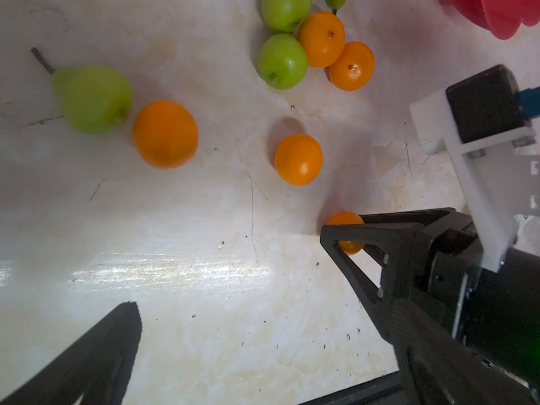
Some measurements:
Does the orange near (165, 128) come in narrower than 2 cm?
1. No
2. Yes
1. No
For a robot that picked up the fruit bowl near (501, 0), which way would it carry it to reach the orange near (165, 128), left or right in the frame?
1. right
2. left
2. left
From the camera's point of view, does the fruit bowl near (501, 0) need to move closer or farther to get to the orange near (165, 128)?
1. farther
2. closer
2. closer
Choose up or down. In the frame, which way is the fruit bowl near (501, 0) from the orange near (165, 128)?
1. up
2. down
1. up
